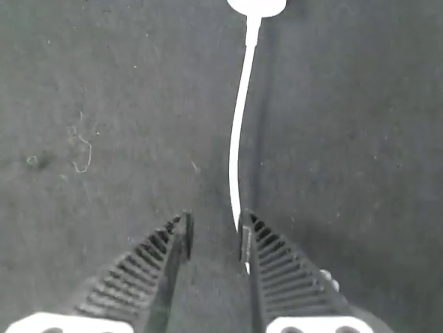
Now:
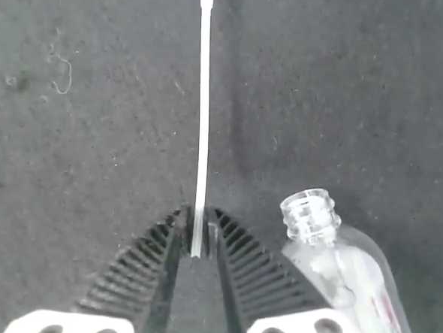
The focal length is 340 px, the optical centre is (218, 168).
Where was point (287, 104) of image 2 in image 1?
[302, 183]
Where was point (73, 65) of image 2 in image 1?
[93, 145]
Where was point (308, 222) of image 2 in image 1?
hidden
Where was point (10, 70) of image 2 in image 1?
[31, 150]
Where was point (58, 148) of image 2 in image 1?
[72, 227]
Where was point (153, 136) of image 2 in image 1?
[168, 214]
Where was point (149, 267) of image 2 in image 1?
moved
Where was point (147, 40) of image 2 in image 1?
[166, 123]
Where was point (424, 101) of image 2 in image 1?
[438, 180]
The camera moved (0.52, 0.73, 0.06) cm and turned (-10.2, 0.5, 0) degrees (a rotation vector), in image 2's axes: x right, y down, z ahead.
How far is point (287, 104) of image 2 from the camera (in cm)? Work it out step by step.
In image 1: (302, 183)
Lens distortion: small
With the camera's turn undone = (302, 183) rotated by (10.2, -0.5, 0) degrees = (300, 122)
Parallax in y = 122 - 104 = 18 px
Pixels from centre = 122 - 168 = -46 px
Depth = (focal length * move down - pixels from centre * move ahead) / parallax = (340 * 0.73 - (-46) * 0.06) / 18 = (248.2 - (-2.76)) / 18 = 250.96 / 18 = 13.9 cm
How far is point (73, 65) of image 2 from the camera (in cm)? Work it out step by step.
In image 1: (93, 145)
Lens distortion: small
With the camera's turn undone = (93, 145) rotated by (10.2, -0.5, 0) degrees = (86, 83)
Parallax in y = 83 - 65 = 18 px
Pixels from centre = 83 - 168 = -85 px
Depth = (focal length * move down - pixels from centre * move ahead) / parallax = (340 * 0.73 - (-85) * 0.06) / 18 = (248.2 - (-5.1)) / 18 = 253.3 / 18 = 14.1 cm
